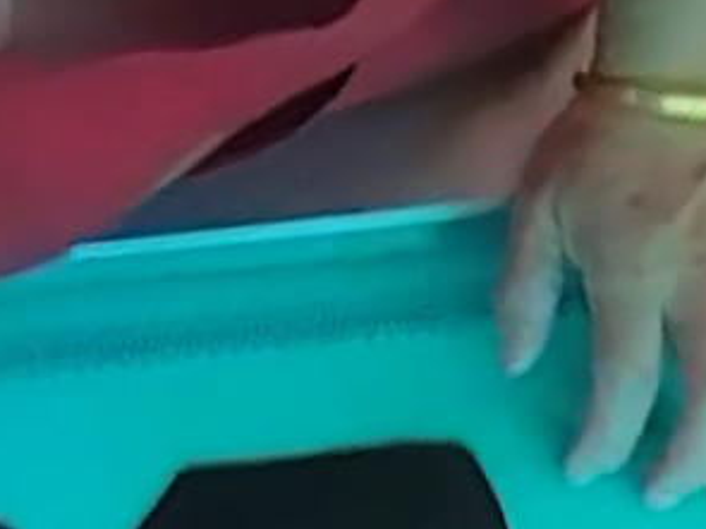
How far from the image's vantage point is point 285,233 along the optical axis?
0.557 m

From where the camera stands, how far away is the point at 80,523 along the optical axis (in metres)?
0.505

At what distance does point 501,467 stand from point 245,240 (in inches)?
4.74

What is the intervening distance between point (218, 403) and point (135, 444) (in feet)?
0.107

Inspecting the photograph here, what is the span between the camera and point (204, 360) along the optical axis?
1.764ft

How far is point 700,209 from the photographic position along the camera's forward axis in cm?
52.5

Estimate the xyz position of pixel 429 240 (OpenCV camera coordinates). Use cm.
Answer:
(2.6, -0.8, 55.5)

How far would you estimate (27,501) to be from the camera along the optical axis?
1.661ft

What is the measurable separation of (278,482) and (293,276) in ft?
0.248

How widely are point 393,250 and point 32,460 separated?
5.80 inches

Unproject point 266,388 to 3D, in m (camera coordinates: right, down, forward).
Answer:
(-0.030, 0.043, 0.536)

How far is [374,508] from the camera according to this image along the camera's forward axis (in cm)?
51.7

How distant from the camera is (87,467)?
51.5 centimetres

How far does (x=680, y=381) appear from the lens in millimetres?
522

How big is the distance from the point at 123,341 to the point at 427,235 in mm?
114

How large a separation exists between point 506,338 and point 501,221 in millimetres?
47

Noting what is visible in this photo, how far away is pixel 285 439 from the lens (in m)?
0.531

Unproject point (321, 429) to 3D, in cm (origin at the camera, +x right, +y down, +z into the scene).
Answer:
(-1.1, 5.7, 53.2)
